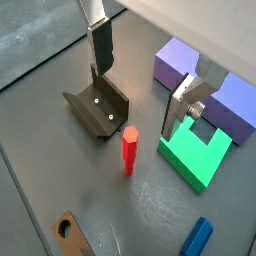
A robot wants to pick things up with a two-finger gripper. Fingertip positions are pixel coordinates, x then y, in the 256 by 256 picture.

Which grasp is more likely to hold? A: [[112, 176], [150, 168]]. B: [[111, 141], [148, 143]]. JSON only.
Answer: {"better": "B", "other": "misses"}

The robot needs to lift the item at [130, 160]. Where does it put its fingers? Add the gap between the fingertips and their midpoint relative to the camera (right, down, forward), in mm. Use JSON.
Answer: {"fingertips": [[116, 148], [143, 149]], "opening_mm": 42, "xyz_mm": [7, 25, 243]}

